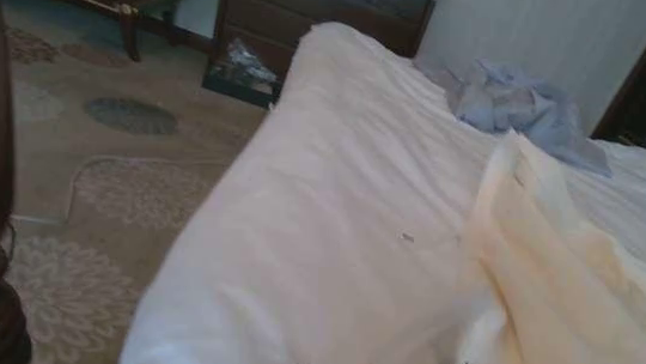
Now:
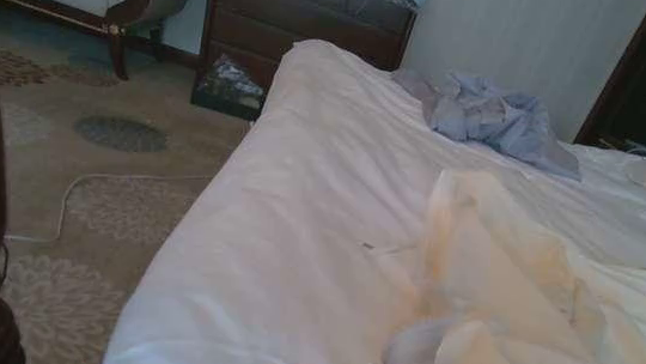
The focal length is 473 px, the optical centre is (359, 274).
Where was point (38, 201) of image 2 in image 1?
[47, 182]
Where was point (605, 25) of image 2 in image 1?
[628, 19]
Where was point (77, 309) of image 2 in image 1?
[84, 294]
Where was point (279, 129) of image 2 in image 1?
[305, 110]
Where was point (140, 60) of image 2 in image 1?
[152, 42]
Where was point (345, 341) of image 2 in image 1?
[392, 345]
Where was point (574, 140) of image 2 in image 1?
[593, 136]
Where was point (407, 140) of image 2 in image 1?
[435, 128]
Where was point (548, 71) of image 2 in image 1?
[567, 65]
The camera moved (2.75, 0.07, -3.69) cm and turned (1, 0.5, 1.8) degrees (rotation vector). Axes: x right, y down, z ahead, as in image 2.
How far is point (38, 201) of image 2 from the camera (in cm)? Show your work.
In image 1: (47, 182)
Lens distortion: small
Corrected for the turn = (47, 182) rotated by (-1, -0.5, -1.8) degrees = (39, 200)
Parallax in x = 39 - 38 = 1 px, too small to triangulate
Depth by eye ≈ 137.4 cm
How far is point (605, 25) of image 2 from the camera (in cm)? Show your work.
In image 1: (628, 19)
Lens distortion: small
Corrected for the turn = (628, 19) rotated by (-1, -0.5, -1.8) degrees = (612, 23)
Parallax in x = 612 - 605 = 7 px, too small to triangulate
Depth by eye ≈ 319.8 cm
